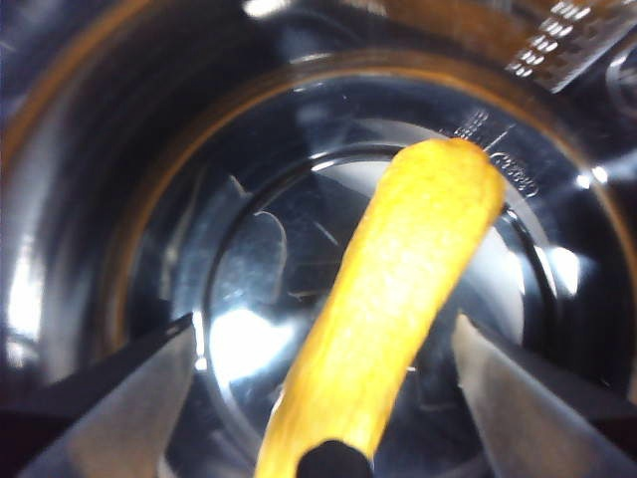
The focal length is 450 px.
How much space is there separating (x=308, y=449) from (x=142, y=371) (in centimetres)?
4.3

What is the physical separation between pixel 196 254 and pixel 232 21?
0.081 meters

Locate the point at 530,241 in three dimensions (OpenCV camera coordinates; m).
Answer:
(0.075, 0.001, 0.166)

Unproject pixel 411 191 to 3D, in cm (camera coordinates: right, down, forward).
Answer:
(2.5, -1.3, 13.0)

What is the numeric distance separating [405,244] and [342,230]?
1.72 inches

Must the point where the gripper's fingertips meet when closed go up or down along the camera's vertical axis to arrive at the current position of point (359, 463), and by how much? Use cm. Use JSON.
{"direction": "down", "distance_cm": 1.8}

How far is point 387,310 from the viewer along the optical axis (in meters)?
0.120

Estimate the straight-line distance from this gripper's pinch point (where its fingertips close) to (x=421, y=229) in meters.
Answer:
0.040

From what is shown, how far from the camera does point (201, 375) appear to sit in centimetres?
16.2

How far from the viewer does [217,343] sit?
0.167m

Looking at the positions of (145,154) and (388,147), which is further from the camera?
(388,147)

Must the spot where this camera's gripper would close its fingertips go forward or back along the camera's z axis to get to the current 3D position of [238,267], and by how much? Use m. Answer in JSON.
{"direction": "forward", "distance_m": 0.036}

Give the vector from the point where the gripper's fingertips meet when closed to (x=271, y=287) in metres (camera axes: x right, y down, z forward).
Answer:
(-0.021, -0.007, 0.034)

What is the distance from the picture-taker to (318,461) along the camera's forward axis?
88 mm

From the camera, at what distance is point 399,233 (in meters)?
0.126

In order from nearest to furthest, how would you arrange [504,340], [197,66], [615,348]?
[504,340] < [197,66] < [615,348]

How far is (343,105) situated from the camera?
6.16 inches

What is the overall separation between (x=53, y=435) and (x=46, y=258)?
70 millimetres

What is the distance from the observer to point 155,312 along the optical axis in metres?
0.150

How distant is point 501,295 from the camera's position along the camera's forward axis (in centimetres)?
16.6

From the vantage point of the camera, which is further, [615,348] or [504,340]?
[615,348]

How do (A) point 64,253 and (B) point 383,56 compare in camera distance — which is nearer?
(A) point 64,253

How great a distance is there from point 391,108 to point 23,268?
0.393ft

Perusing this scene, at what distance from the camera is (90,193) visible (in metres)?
0.119

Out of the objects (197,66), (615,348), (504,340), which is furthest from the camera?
(615,348)

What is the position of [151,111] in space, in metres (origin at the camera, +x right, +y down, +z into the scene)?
(-0.048, -0.035, 0.125)

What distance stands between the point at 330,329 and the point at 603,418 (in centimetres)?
6.8
